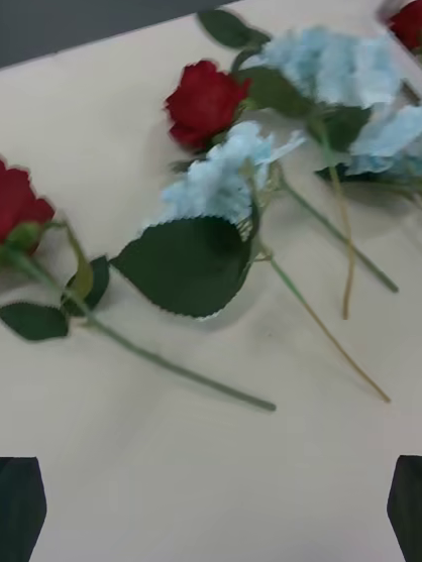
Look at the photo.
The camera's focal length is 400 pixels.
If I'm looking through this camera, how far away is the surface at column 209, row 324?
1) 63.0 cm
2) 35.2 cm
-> 2)
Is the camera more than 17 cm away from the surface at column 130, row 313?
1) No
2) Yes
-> 2)
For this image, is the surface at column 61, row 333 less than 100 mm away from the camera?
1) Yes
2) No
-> 2)
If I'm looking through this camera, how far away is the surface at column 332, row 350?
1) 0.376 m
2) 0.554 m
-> 1)
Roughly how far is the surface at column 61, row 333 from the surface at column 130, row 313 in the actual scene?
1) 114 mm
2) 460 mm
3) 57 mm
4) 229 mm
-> 3)
